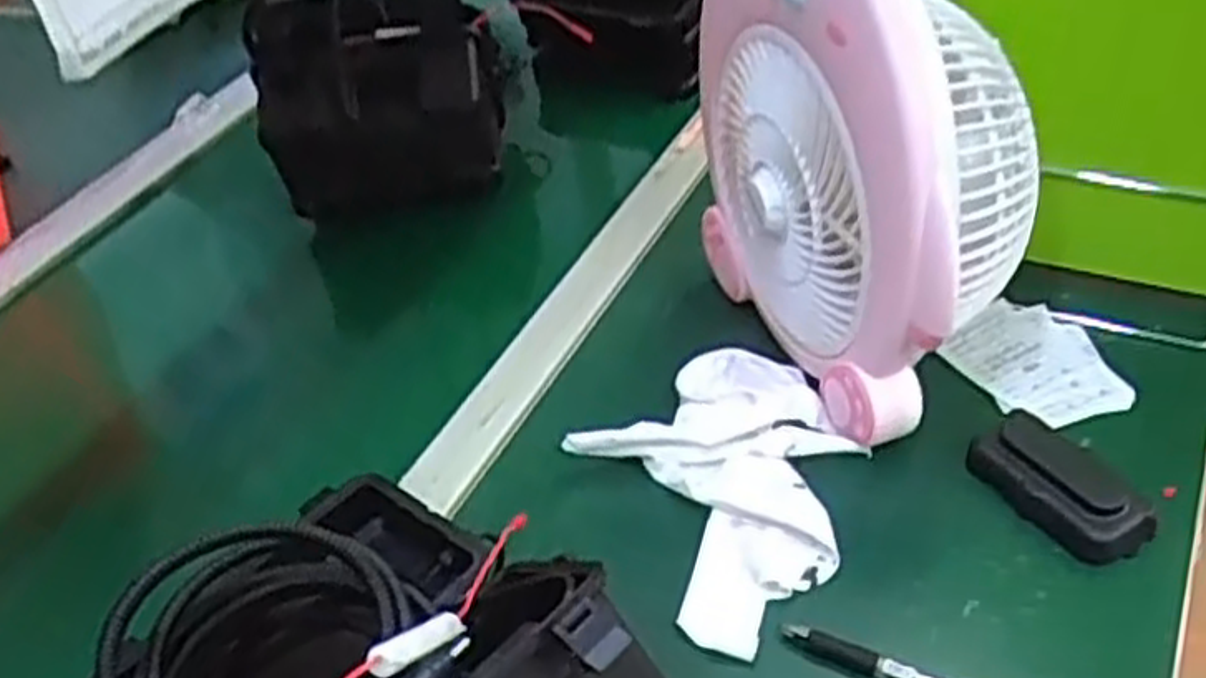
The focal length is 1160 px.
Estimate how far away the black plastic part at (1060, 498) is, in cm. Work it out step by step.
Edge pixels: (984, 430), (1141, 547)
Physical span ≈ 10.7 cm
Apparent span = √((1141 - 984)² + (547 - 430)²) = 196 px
Depth = focal length · physical span / apparent span = 1160 · 10.7 / 196 = 63.3 cm
